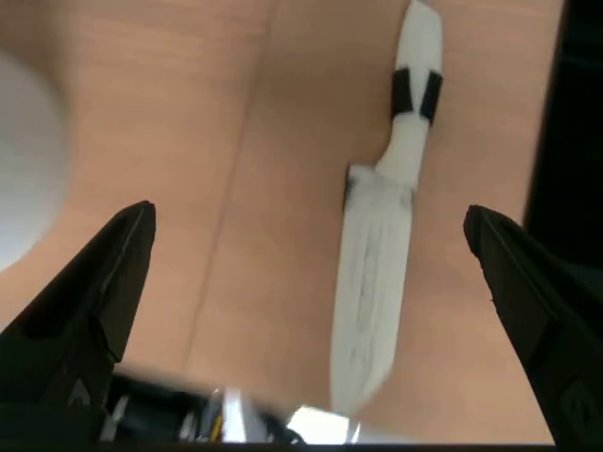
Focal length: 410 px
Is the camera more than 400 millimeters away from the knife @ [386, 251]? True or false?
false
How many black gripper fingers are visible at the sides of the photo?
Two
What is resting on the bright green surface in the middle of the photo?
The surface is brown rather than green, and a pale knife is resting on it.
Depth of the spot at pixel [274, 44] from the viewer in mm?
314 millimeters
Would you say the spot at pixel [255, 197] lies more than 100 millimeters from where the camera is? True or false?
true
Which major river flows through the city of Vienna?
The Danube
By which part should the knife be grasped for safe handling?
By its handle
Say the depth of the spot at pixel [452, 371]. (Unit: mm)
291 millimeters
